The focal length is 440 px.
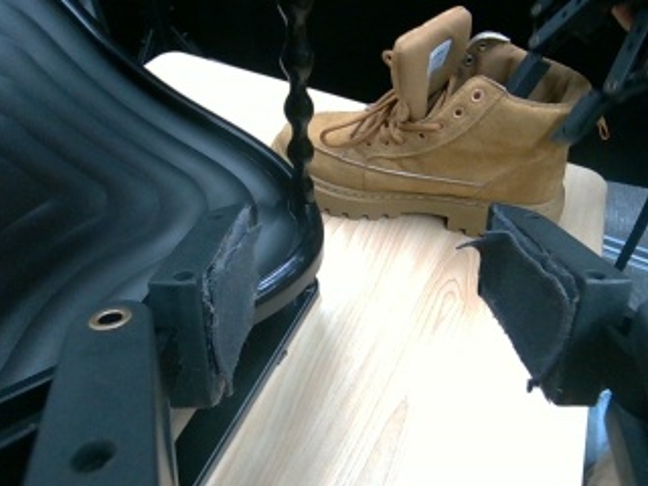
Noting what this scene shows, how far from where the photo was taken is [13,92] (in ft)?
0.775

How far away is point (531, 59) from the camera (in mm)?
329

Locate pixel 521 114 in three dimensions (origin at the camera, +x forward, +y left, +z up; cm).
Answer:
(31.4, -14.4, 9.3)

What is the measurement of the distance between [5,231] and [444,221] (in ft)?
1.111

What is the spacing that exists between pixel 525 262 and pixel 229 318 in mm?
61

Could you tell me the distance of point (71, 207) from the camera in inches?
9.11

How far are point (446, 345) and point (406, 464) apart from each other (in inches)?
3.71

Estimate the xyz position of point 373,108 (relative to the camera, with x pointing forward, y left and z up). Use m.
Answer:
(0.374, -0.043, 0.115)

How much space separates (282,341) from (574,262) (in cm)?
27.2

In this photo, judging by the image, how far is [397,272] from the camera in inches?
14.99

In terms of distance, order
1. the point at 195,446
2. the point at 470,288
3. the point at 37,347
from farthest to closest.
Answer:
the point at 470,288 → the point at 195,446 → the point at 37,347

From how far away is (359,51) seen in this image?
131.8 centimetres

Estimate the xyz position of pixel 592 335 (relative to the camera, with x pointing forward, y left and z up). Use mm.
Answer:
(75, -47, -16)

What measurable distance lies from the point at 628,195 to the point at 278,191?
139.6 cm

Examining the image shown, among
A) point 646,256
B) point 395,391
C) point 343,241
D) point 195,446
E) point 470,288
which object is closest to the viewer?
point 195,446

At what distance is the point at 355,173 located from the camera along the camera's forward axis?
383 mm

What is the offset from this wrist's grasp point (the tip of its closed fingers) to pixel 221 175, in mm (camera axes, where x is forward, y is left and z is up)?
(164, 77, 44)

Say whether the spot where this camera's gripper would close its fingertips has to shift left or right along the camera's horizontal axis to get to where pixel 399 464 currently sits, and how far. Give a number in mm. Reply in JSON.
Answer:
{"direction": "right", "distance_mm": 36}

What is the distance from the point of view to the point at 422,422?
30.0cm

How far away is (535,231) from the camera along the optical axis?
9.2 centimetres

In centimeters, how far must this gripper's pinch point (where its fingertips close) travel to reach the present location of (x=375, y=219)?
31.0

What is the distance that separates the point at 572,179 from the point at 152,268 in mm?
427

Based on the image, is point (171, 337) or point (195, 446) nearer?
point (171, 337)

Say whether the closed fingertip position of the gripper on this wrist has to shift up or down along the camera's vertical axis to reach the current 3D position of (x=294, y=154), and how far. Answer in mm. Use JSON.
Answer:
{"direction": "up", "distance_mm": 53}

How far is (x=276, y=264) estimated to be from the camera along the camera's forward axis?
0.825 ft

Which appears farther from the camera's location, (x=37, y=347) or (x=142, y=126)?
(x=142, y=126)
